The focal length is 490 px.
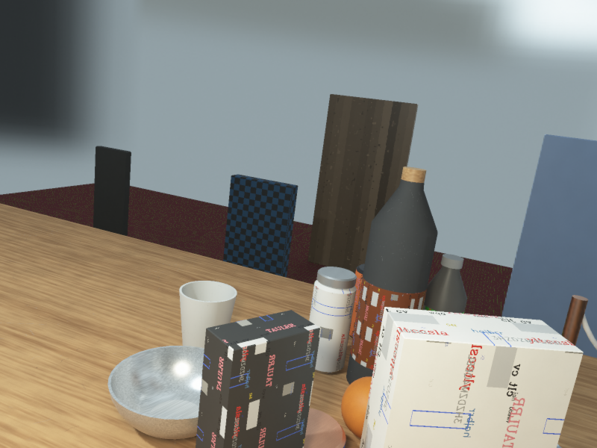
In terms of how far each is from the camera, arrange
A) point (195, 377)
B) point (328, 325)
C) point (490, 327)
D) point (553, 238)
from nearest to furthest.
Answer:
point (490, 327)
point (195, 377)
point (328, 325)
point (553, 238)

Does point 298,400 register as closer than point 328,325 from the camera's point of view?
Yes

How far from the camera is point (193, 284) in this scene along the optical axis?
729mm

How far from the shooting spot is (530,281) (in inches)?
81.05

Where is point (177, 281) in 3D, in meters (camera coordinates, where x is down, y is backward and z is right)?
(0.117, -0.990, -0.243)

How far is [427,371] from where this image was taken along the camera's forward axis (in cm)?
40.6

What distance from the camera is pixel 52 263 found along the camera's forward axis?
999 mm

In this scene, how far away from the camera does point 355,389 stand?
22.54 inches

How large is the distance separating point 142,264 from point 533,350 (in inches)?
33.12

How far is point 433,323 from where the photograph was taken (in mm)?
432

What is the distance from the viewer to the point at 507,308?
2.11 m

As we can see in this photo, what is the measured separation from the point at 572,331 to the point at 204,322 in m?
0.45

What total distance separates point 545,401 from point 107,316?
2.133 ft

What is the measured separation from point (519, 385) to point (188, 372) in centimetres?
39.4

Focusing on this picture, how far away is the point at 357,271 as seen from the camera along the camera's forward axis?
0.82 metres

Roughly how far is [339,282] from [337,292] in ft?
0.05

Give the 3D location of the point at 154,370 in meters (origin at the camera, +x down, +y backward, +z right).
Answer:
(0.183, -0.615, -0.181)

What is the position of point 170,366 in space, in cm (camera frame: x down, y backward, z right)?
(18.2, -62.6, -16.3)

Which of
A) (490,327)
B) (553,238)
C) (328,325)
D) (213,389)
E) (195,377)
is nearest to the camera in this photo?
(213,389)

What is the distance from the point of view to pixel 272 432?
435 mm

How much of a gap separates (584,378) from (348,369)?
41.0cm

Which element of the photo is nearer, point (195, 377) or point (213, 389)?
point (213, 389)

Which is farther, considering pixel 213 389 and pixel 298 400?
pixel 298 400
